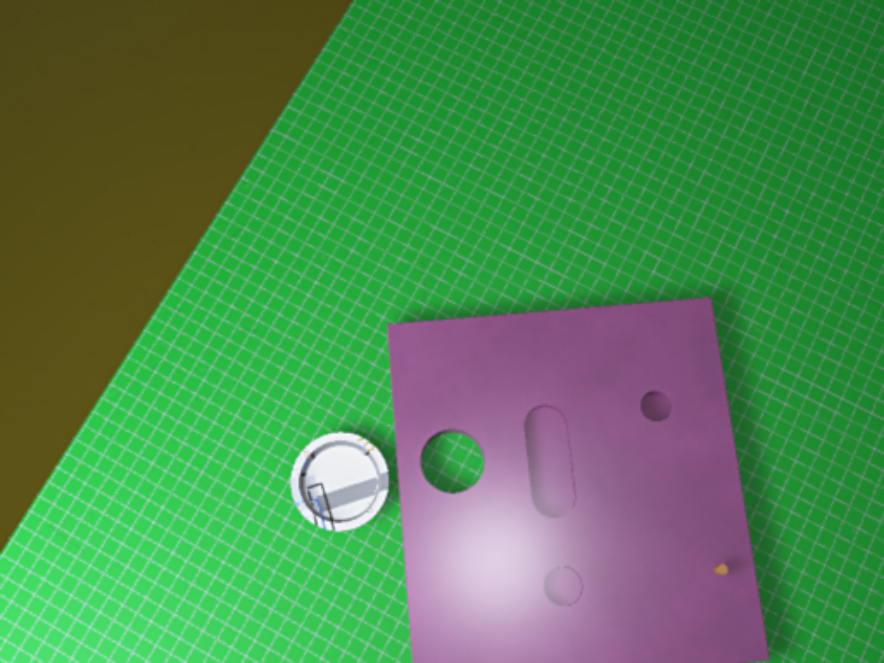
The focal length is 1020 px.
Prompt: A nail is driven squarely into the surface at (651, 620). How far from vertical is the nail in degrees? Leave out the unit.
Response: 0

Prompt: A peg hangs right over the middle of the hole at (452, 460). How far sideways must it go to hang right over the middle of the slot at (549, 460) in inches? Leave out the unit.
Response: 2.1

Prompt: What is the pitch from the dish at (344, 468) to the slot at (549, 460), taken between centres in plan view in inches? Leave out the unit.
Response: 4.7

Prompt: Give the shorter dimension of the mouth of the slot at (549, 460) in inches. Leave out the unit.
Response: 1.0

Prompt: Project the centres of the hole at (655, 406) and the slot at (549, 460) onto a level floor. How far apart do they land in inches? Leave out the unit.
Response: 2.7

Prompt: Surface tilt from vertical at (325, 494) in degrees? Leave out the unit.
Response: 90

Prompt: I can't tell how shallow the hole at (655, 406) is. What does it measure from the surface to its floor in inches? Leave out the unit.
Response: 0.3

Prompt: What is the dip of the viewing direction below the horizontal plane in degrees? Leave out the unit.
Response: 75

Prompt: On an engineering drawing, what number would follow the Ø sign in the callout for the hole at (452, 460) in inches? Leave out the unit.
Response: 1.4

